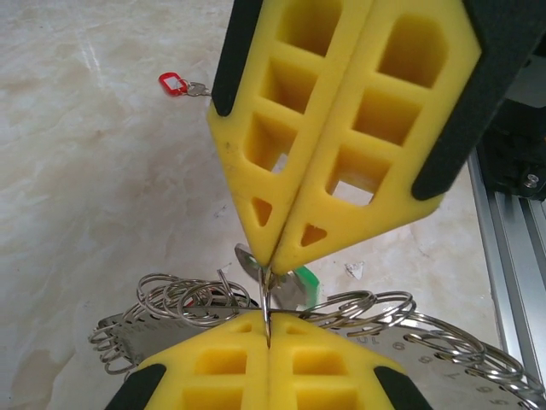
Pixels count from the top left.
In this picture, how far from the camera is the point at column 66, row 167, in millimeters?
About 295 millimeters.
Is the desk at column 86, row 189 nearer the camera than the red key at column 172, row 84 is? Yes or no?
yes
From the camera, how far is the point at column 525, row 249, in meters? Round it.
0.27 meters.
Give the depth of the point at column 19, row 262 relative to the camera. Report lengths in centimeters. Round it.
24 centimeters or so.
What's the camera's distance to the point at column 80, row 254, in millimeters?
Somewhere near 243 millimeters.
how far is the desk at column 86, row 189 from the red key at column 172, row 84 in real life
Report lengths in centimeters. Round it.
Best guess: 17 centimeters.
